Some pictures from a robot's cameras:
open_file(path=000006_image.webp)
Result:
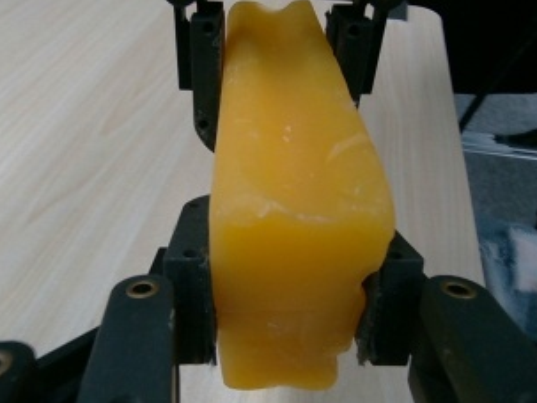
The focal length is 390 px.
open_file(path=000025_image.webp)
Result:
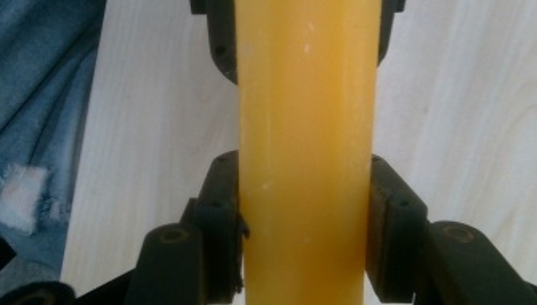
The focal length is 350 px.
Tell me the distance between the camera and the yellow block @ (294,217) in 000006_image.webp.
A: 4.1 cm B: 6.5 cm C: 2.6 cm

B

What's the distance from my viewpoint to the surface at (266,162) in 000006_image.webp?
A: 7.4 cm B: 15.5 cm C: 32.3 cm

A

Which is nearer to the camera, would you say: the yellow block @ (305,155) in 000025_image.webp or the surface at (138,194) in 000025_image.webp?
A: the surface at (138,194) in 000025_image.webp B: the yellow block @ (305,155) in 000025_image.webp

B

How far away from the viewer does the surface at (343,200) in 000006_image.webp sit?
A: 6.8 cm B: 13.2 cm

A

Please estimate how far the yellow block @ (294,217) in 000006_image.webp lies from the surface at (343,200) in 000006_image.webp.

0.9 cm.

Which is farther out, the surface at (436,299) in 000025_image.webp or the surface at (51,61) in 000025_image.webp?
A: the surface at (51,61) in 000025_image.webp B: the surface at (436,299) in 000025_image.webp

A

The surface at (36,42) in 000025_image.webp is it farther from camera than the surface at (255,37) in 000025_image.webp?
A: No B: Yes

B

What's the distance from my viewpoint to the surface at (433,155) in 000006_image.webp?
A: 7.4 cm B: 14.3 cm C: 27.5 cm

C

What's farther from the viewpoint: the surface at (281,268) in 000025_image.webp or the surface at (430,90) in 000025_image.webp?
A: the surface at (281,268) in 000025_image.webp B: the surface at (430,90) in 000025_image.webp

B

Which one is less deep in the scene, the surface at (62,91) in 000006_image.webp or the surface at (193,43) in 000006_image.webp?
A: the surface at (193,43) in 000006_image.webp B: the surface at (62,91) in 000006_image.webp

A

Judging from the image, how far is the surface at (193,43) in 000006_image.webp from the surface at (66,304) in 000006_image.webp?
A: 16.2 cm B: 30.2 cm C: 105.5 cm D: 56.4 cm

A

